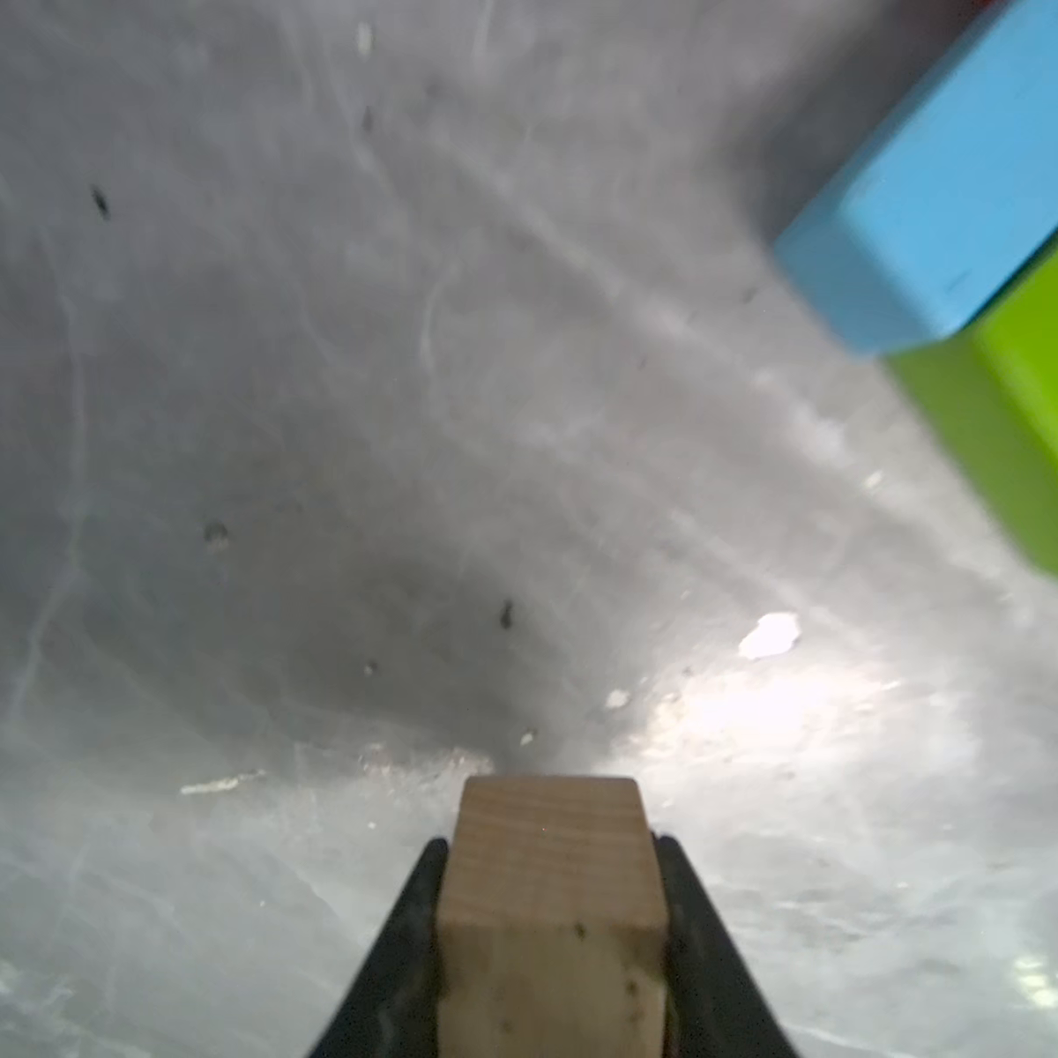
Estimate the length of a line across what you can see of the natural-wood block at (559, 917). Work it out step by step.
Physical size ≈ 2.7 cm
Opposite edges: (436, 917), (666, 917)
Size in the image = 666 − 436 = 230 px
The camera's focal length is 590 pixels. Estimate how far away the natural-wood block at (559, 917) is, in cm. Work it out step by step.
Distance = focal length × physical size / size in the image = 590 × 2.7 / 230 = 6.9 cm
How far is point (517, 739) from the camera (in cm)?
12.9
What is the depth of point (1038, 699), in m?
0.133
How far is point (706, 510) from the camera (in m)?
0.123
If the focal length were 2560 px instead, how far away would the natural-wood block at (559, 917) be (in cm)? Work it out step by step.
Distance = focal length × physical size / size in the image = 2560 × 2.7 / 230 = 30.1 cm
